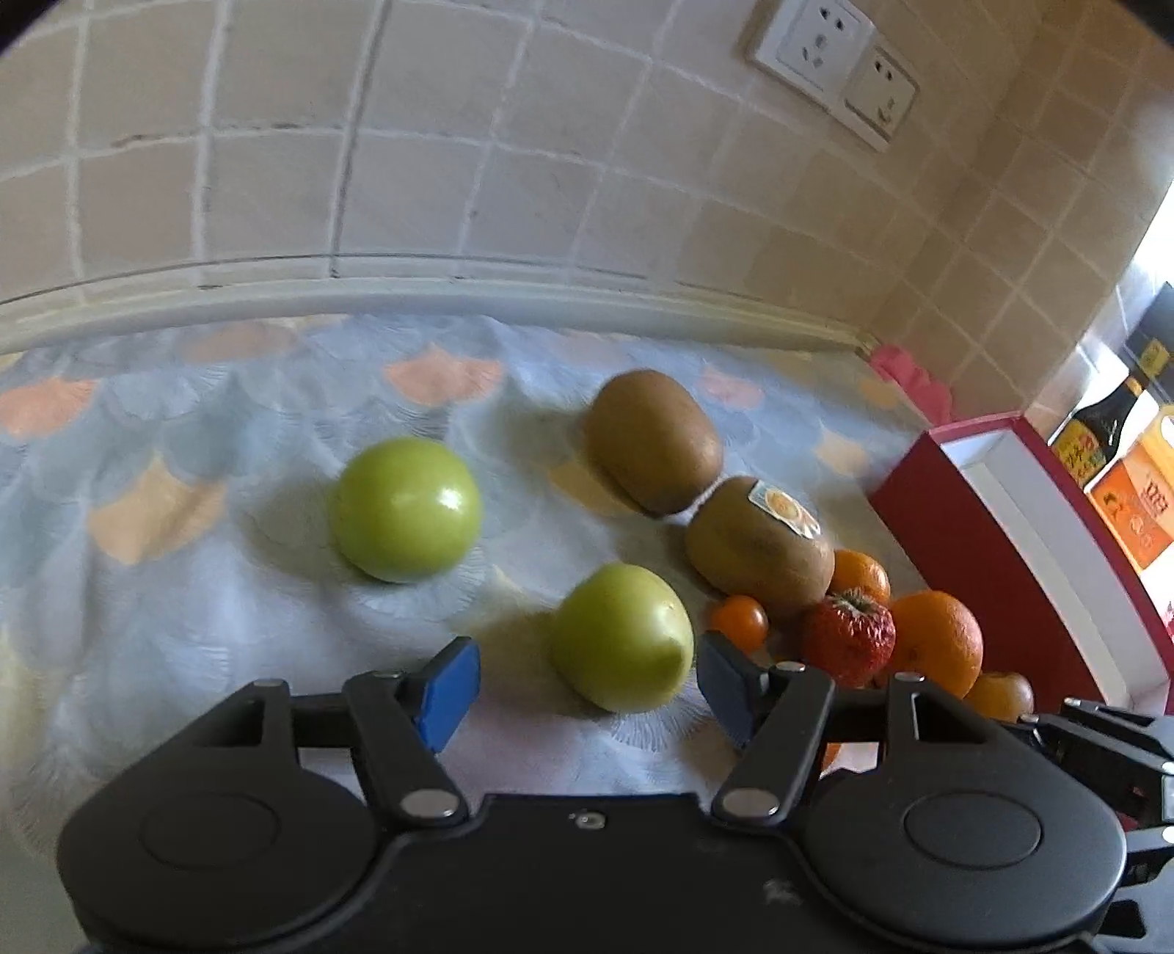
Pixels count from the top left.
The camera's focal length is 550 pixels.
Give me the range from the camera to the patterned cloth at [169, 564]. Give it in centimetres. approximately 14.5 cm
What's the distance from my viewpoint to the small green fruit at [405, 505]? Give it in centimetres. approximately 16.1 cm
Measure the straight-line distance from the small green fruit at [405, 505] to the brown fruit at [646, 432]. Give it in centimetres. approximately 11.2 cm
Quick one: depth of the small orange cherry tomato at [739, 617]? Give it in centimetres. approximately 20.8 cm
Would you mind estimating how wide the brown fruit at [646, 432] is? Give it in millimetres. approximately 64 mm
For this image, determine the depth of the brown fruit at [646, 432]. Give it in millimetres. approximately 232 mm
